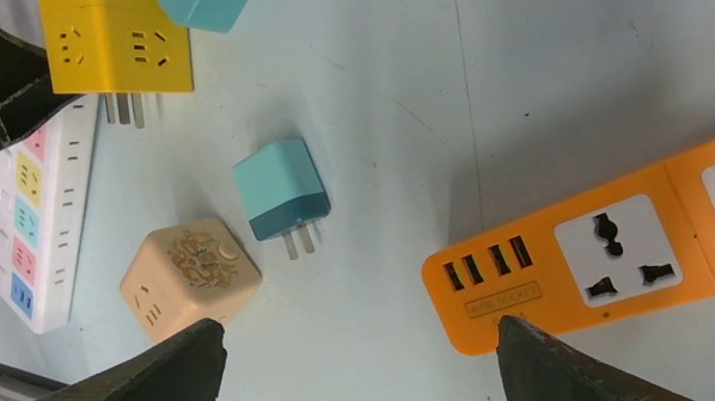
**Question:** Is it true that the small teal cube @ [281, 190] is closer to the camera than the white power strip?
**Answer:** yes

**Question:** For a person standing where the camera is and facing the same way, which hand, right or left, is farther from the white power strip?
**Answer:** right

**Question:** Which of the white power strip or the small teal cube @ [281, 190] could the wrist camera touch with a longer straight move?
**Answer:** the white power strip

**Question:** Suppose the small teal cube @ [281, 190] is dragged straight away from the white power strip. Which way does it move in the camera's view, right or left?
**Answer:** right

